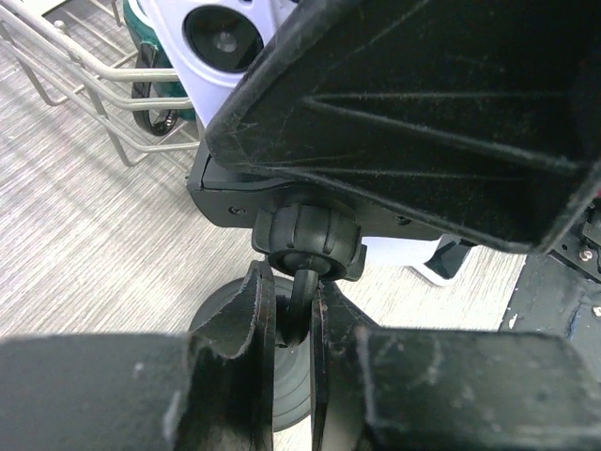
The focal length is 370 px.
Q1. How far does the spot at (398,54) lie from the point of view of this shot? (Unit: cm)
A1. 5.9 cm.

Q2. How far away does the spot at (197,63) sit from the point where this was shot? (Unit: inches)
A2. Close to 3.6 in.

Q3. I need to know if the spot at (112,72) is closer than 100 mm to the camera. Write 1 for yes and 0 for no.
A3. 0

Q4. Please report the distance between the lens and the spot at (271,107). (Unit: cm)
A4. Looks like 7.5 cm.

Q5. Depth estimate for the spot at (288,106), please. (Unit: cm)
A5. That's 7.4 cm.

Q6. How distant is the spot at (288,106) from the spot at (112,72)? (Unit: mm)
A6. Around 134 mm.

